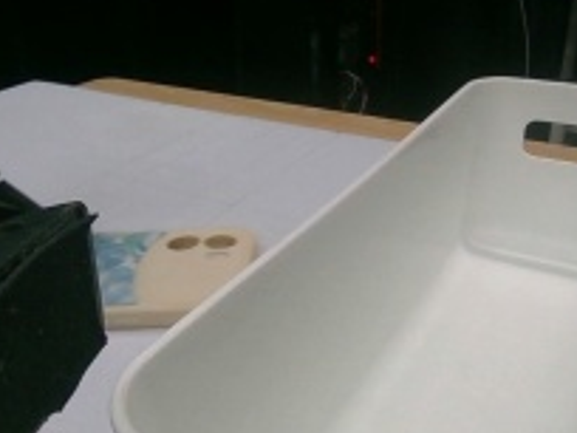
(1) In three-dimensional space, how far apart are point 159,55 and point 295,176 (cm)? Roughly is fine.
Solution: Approximately 136 cm.
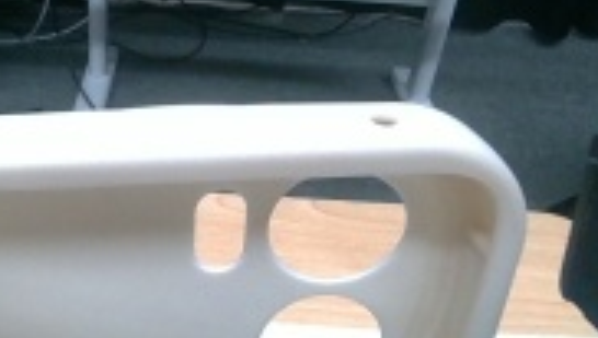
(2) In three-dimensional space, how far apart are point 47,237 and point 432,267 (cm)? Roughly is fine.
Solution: Approximately 5 cm.
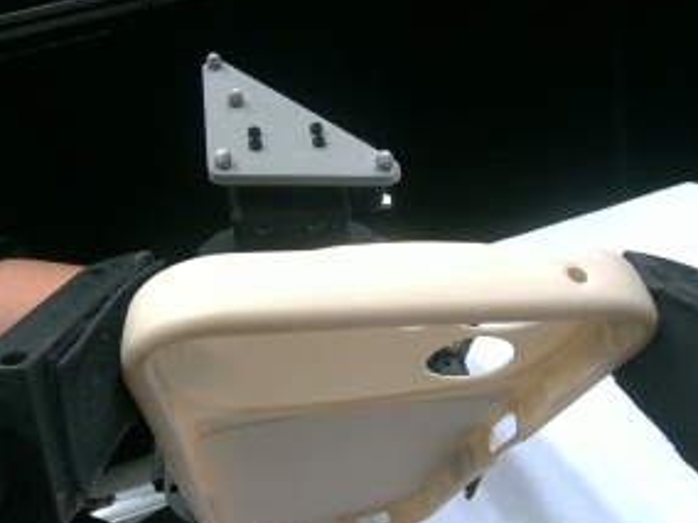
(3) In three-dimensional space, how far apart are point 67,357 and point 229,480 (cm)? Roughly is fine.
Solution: Approximately 8 cm.
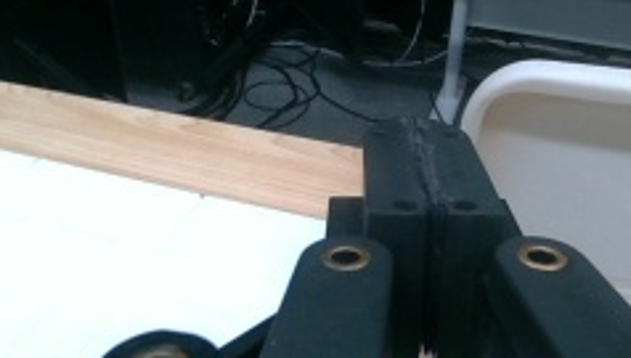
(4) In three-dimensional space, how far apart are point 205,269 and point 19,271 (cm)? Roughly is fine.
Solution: Approximately 10 cm.
